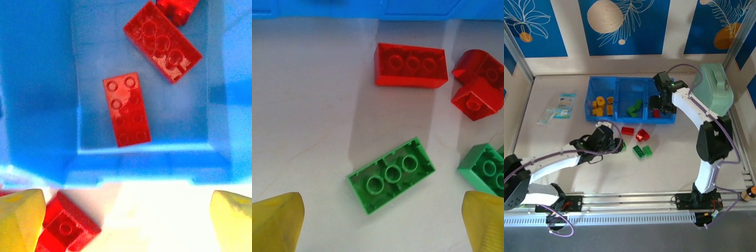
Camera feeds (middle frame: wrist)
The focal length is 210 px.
how far ahead along the gripper direction is the lone green brick near 392,174
Give it in cm. A rough figure will do. Number only.
Answer:
6
Follow the gripper's pointing line: does it get within 2cm of the lone green brick near 392,174?
Answer:
No
